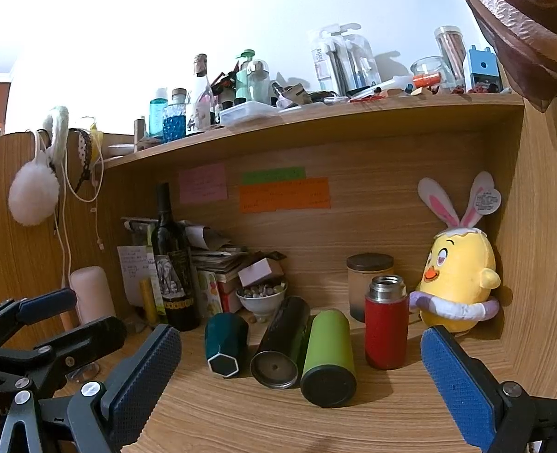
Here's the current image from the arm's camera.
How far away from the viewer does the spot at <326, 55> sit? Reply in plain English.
The z-distance from the camera to the spot at <326, 55> is 48.3 centimetres.
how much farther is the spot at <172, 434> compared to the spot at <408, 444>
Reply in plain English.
Depth-wise, the spot at <172, 434> exceeds the spot at <408, 444> by 4.8 centimetres.
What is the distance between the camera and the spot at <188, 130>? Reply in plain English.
In camera coordinates, the spot at <188, 130> has a depth of 45.9 centimetres.
